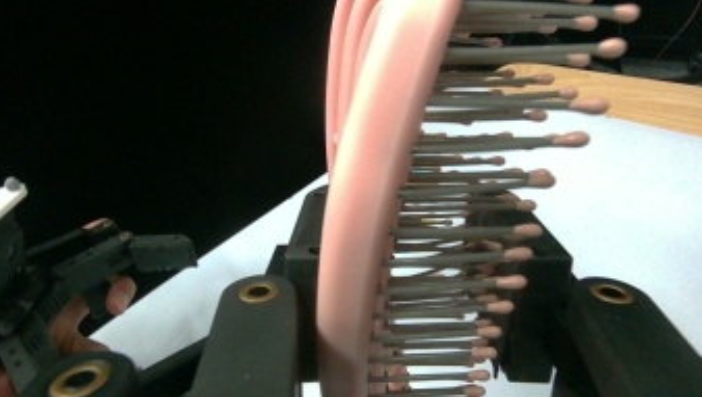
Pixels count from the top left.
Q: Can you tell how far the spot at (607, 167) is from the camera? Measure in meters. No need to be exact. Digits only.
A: 0.35
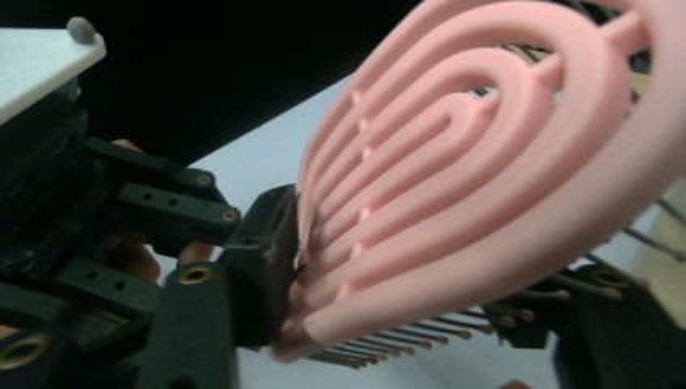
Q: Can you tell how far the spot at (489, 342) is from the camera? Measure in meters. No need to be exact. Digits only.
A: 0.21
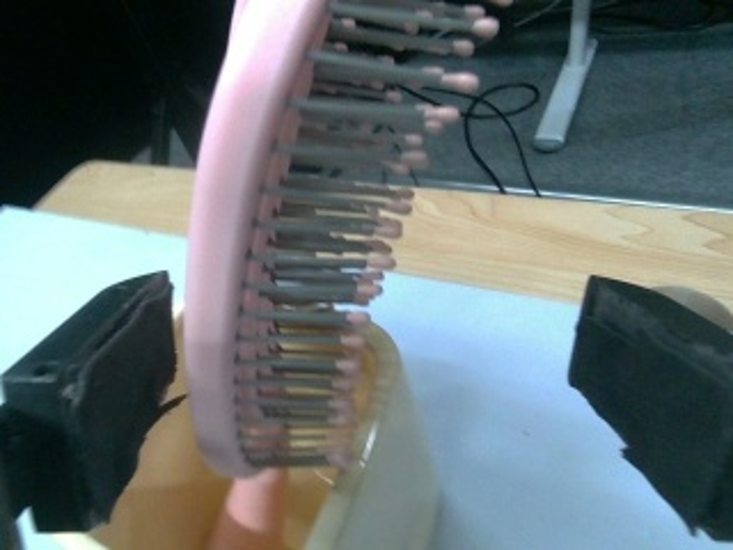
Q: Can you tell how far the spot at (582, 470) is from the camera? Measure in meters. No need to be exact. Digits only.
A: 0.21
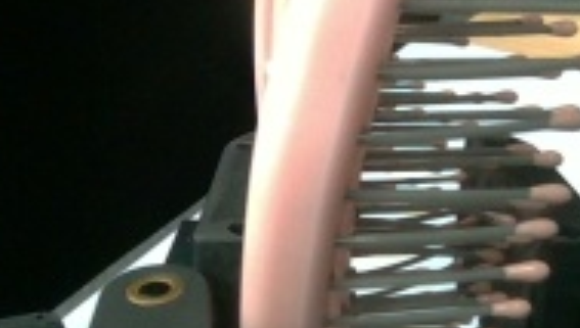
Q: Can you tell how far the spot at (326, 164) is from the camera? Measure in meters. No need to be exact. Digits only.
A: 0.06
